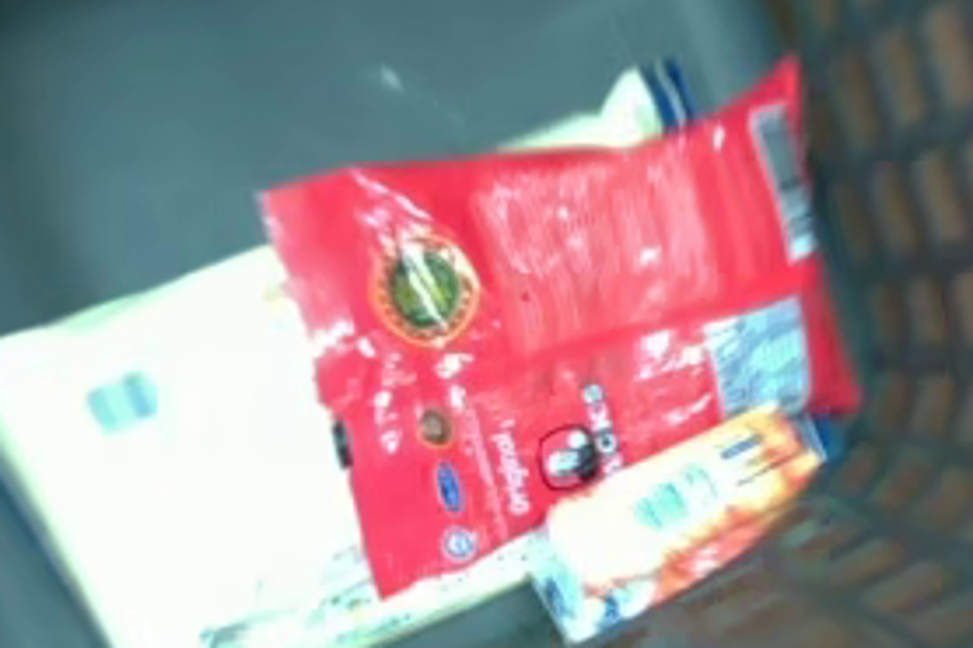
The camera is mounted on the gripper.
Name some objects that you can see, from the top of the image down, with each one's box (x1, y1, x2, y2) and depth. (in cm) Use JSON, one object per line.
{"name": "red plastic packet", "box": [262, 63, 858, 595], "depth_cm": 30.7}
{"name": "orange and white packet", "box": [532, 410, 826, 644], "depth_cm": 29.7}

